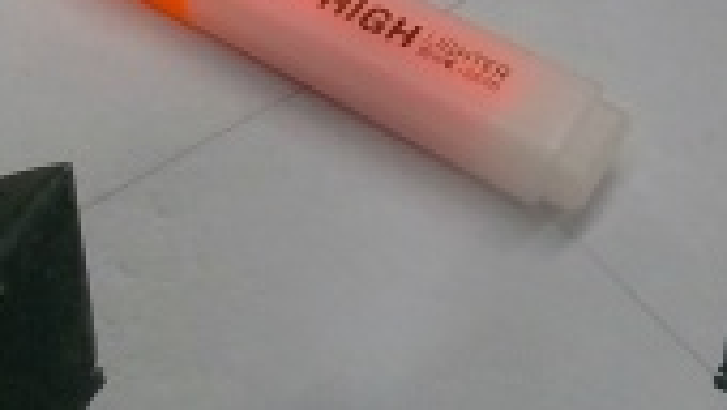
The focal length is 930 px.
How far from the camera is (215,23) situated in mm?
177

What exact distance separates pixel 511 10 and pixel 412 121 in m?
0.04

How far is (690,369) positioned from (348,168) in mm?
68

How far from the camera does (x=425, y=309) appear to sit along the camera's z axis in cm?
15.3

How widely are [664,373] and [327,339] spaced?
0.181ft

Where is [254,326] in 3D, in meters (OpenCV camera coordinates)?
(-0.018, 0.020, 0.148)

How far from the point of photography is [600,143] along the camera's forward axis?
16.1cm

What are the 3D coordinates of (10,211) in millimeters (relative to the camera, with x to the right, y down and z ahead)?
(-35, 1, 93)

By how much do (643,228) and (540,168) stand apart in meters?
0.02

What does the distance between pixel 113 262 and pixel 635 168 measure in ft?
0.31

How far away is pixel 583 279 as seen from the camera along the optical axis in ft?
0.52

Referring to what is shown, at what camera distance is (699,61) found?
0.19 m

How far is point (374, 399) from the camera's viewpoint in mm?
143

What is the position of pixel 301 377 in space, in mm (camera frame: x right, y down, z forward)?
(-10, 27, 144)

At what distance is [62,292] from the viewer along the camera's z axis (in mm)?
101

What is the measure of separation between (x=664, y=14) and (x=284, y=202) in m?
0.09

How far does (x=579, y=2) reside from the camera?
0.646 feet

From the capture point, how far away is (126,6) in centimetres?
18.7
